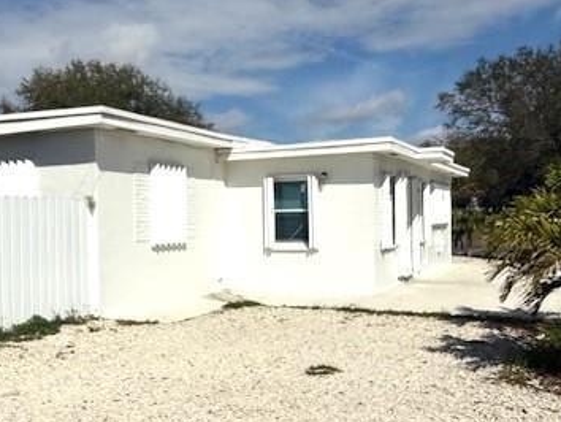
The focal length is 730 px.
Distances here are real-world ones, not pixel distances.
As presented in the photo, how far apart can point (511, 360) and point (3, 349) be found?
553cm

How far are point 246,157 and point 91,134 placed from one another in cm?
400

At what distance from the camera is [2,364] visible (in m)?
7.45

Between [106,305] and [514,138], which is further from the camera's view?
[514,138]

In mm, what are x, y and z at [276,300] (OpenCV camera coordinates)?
(-80, 1565, 12868)

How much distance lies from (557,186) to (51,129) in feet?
21.9

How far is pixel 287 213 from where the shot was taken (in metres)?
13.9

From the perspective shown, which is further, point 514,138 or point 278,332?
point 514,138

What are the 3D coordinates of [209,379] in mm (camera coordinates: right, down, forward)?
(-677, 1618, 6974)

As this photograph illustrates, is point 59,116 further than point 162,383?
Yes

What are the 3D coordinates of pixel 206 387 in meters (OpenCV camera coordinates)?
(-0.68, 1.62, 6.66)

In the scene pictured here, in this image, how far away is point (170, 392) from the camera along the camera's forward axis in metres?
6.44

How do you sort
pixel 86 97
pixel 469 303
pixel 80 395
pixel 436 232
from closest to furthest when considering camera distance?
pixel 80 395 → pixel 469 303 → pixel 436 232 → pixel 86 97

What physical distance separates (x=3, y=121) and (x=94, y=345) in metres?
4.09

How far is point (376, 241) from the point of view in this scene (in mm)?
13277

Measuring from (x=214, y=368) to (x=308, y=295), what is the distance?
5965 millimetres

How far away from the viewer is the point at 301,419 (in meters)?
5.67

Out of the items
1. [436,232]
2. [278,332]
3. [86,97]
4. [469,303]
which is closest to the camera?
[278,332]

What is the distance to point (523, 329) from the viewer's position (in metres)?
9.85

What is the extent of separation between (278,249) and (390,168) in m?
2.74

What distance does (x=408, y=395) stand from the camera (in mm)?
6438

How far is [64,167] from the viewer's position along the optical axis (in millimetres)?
10568

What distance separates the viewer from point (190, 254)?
12967 mm
